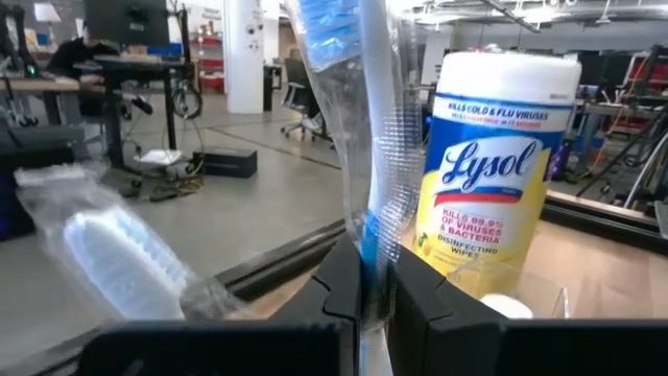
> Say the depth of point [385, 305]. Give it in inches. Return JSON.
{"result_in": 3.3}
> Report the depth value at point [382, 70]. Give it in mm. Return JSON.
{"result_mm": 87}
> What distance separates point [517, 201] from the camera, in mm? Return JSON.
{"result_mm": 264}
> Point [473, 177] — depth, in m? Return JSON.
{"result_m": 0.266}
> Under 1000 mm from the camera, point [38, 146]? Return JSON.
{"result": false}
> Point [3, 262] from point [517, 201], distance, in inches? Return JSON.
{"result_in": 95.2}
